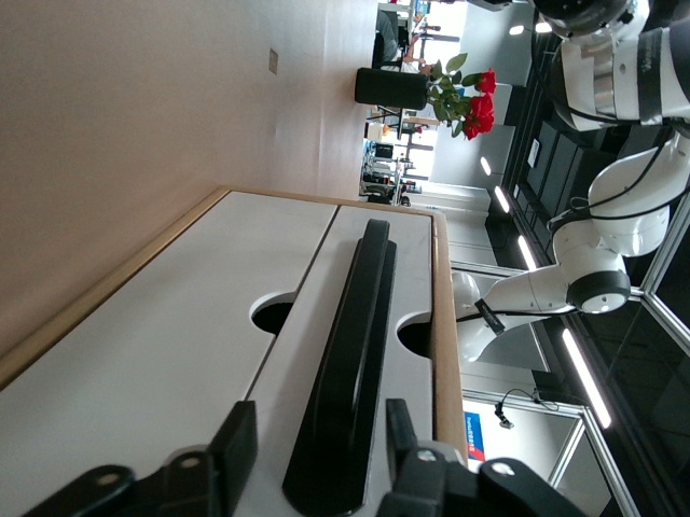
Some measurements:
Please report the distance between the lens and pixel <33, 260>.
The camera is 7.8 in from pixel <33, 260>.

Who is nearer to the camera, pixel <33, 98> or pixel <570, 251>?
Pixel <33, 98> sits closer.

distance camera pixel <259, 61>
17.4 in from the camera.

